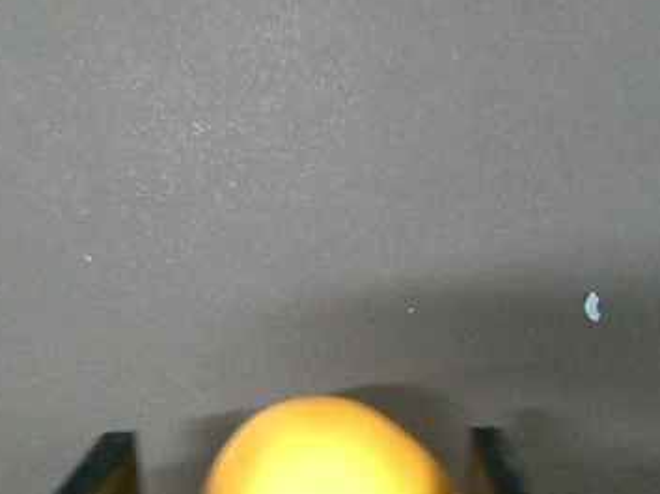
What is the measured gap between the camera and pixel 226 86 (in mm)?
183

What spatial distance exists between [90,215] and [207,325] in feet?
0.14

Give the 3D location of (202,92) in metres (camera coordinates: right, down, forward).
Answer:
(-0.032, -0.039, 0.183)

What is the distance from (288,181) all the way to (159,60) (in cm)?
4.6

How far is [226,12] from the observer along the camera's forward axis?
7.16 inches

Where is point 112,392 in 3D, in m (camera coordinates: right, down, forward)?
(-0.056, 0.037, 0.189)

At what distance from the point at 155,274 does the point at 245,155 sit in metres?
0.04

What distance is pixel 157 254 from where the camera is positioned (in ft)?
0.61

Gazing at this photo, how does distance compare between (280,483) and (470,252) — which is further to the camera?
(470,252)

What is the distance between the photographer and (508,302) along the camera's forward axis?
0.18m

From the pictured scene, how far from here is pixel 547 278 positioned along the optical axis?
0.18m

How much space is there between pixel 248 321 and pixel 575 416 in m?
0.08

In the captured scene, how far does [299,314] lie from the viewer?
0.600ft

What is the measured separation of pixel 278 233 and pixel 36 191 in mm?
65

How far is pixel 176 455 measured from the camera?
0.617 feet

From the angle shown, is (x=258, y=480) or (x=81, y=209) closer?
(x=258, y=480)

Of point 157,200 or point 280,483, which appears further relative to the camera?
point 157,200

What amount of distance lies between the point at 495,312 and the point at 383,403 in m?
0.04

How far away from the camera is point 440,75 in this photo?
6.95 inches

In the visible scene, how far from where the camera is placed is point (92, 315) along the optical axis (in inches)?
7.44

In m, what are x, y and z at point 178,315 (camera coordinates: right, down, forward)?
(-0.039, 0.017, 0.186)
